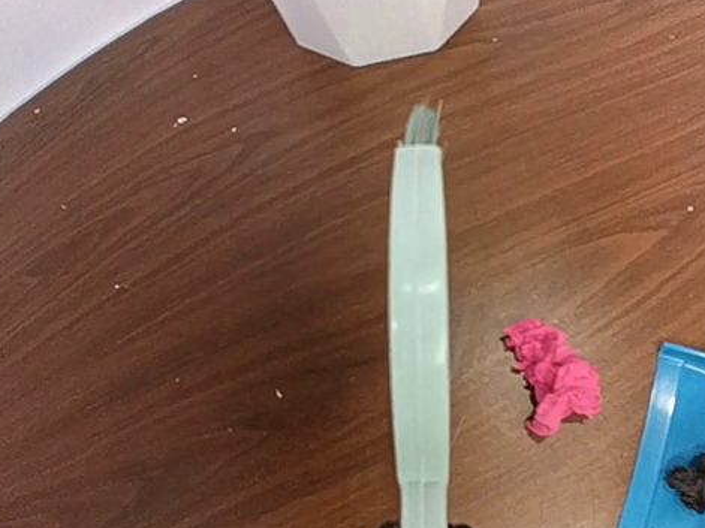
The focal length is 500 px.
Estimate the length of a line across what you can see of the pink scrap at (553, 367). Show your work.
Actual size ≈ 5.4 cm
Edges: (542, 322), (567, 420)
Size in the image = √((567 - 542)² + (420 - 322)²) = 101 px
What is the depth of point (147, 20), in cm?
41.9
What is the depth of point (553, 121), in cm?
32.2
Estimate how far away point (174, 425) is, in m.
0.281
